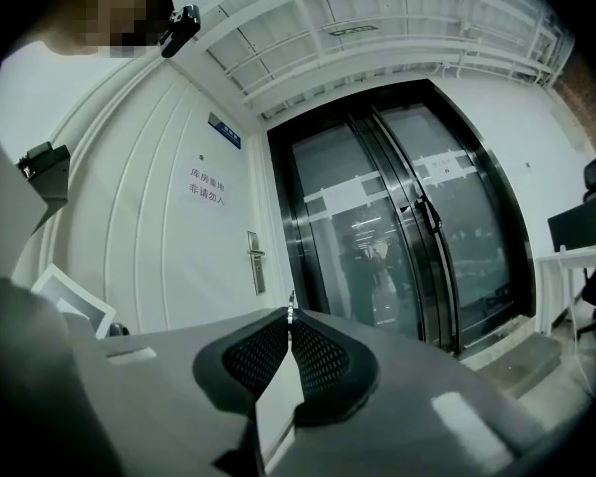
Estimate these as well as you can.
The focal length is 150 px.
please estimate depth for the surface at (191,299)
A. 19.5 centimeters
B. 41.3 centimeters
B. 41.3 centimeters
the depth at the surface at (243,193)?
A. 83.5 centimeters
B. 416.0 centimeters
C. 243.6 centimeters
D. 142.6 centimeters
A. 83.5 centimeters
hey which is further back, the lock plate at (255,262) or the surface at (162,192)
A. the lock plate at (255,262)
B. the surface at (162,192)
A. the lock plate at (255,262)
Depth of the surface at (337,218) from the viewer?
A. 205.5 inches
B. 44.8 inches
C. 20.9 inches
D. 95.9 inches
B. 44.8 inches
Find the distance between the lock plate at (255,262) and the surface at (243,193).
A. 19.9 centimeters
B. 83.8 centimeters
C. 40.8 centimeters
C. 40.8 centimeters
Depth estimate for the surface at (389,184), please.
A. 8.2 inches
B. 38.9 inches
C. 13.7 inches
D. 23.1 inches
B. 38.9 inches
